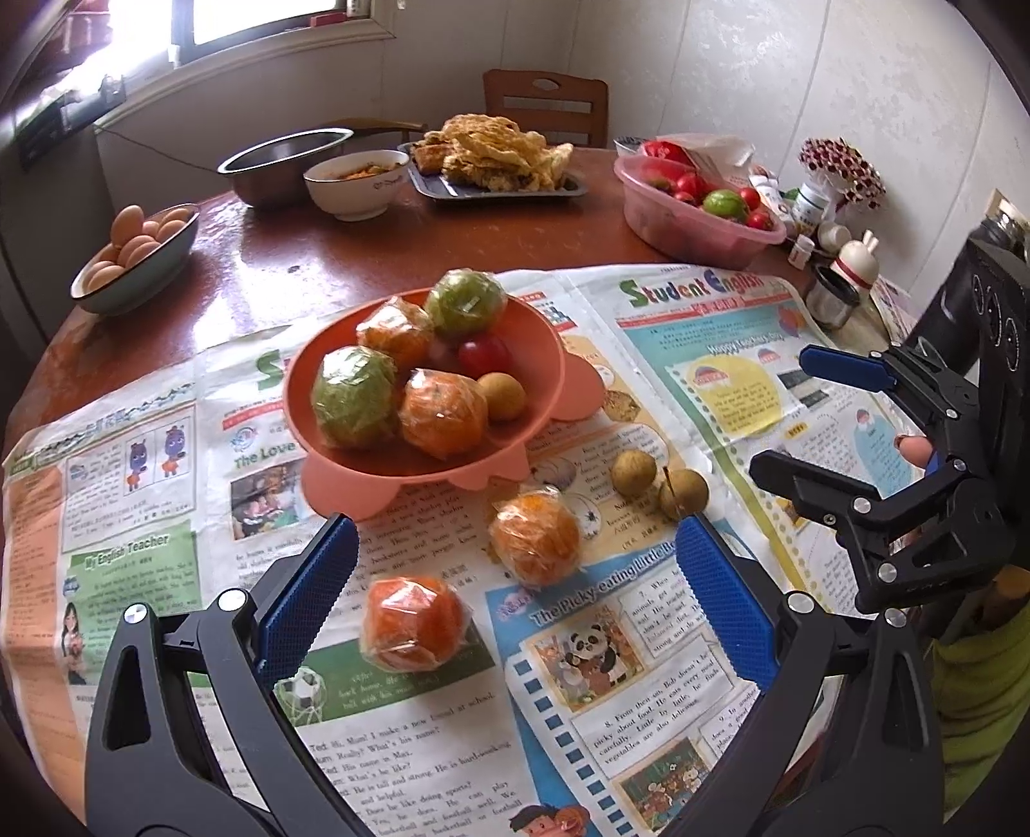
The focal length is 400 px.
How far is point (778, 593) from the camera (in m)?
0.069
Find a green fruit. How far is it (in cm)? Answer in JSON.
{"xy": [724, 201], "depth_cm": 31.9}
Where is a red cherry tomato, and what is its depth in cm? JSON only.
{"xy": [481, 355], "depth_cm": 21.6}
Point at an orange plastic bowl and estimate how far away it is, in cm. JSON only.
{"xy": [355, 483], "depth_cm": 15.8}
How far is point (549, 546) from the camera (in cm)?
14.2
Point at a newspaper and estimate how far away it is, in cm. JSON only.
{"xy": [591, 698], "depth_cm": 13.4}
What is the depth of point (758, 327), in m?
0.315
